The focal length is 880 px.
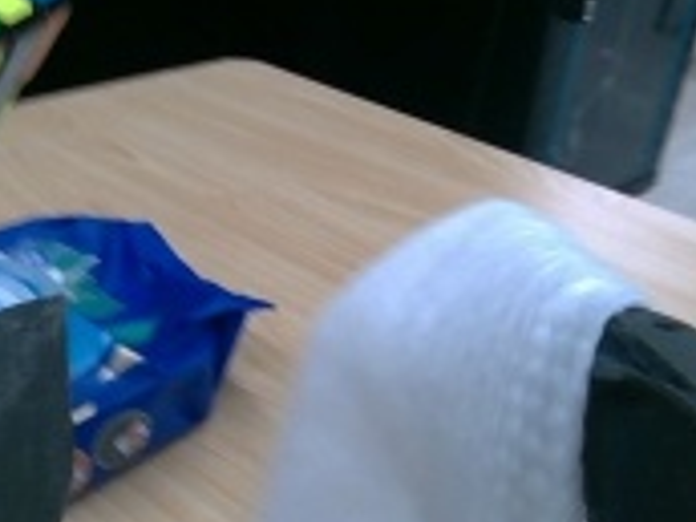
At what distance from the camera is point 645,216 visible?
50.0 cm

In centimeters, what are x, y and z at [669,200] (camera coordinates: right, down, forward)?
(75.0, -14.0, 218.4)

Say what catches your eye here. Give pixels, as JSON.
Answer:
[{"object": "white wipe", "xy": [455, 491]}]

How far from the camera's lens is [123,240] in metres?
0.362

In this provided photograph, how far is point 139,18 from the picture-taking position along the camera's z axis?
135.0cm

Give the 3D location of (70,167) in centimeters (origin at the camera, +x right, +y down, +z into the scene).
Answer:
(-16.0, -5.4, 49.5)

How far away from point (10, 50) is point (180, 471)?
0.179m

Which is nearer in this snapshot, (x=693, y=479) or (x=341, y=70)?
(x=693, y=479)

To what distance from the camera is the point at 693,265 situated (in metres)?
0.453

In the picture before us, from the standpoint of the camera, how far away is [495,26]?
1.435 metres

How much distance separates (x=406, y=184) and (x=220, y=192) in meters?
0.107

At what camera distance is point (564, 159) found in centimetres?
180.4

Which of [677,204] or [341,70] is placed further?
[677,204]

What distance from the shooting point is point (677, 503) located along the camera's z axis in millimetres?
80

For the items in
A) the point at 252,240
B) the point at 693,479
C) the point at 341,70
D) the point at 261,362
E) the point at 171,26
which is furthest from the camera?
the point at 341,70

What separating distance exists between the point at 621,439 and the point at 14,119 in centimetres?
53.4

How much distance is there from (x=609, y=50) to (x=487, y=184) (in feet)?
4.536

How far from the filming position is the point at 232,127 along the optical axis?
22.50 inches
